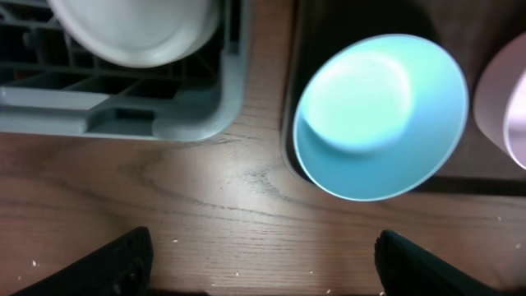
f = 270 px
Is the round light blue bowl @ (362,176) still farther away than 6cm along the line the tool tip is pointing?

yes

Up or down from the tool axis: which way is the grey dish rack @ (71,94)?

up

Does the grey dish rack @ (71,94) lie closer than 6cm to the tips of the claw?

no

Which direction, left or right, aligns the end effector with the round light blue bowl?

right

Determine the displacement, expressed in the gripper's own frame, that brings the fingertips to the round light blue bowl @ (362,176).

right 8.2cm, down 4.7cm, forward 12.0cm

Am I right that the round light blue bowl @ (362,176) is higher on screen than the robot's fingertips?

yes

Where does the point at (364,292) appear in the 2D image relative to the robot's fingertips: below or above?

below

